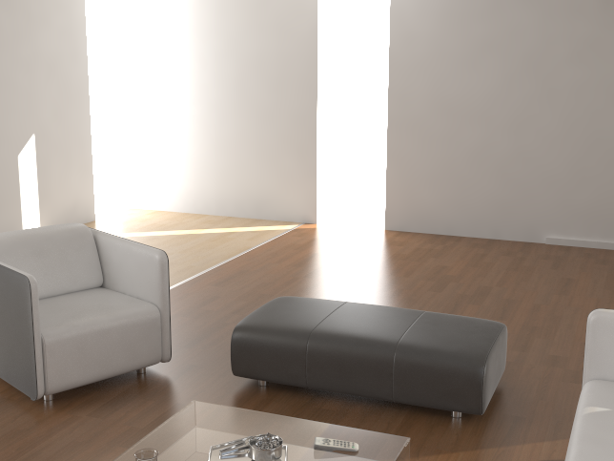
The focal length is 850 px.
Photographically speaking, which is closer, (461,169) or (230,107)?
(461,169)

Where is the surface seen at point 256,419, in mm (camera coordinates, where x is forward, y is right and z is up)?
(3229, -191, -720)

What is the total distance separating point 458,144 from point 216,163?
2.49m

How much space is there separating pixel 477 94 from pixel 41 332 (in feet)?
15.7

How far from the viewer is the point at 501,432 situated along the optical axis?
3.80 meters

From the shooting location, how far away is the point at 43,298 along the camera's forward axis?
179 inches

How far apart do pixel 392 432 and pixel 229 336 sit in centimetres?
155

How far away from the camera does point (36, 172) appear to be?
299 inches

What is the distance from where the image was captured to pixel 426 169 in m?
7.82

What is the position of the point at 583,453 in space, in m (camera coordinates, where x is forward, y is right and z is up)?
(2.78, 0.91, -0.74)

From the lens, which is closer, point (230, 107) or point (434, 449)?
point (434, 449)

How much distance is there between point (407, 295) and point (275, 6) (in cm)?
351

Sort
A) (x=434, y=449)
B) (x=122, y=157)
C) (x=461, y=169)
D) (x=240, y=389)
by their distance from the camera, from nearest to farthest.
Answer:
1. (x=434, y=449)
2. (x=240, y=389)
3. (x=461, y=169)
4. (x=122, y=157)

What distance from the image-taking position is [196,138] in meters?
8.67

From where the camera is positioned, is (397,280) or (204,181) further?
(204,181)

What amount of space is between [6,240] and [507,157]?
4598mm

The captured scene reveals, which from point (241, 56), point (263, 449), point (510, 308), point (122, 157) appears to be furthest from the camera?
point (122, 157)

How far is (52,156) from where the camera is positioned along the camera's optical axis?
7.79 metres

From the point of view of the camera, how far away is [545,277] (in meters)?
6.41

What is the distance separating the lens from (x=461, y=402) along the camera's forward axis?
12.6 feet

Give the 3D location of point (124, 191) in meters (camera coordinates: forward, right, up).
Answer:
(9.12, -1.96, 0.42)

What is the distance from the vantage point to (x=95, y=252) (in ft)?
15.6

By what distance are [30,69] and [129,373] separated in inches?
155
